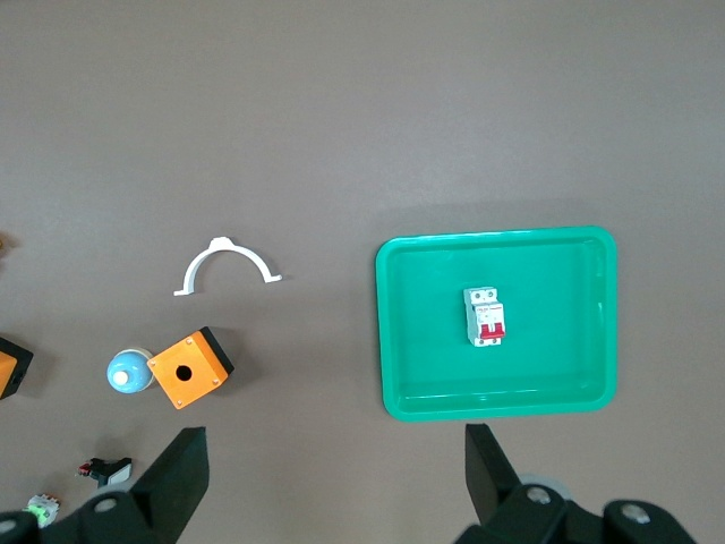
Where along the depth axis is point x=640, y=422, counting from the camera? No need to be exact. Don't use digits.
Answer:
sixty-five centimetres
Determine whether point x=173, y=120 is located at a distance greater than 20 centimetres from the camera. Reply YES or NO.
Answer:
YES
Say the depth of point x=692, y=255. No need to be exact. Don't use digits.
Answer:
sixty-two centimetres
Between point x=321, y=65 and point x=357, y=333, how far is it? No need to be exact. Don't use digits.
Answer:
thirty-eight centimetres
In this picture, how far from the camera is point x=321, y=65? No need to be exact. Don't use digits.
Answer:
sixty centimetres
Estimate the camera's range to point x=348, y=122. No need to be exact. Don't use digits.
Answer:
sixty-one centimetres
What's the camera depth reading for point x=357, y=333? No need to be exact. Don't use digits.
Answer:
sixty-four centimetres
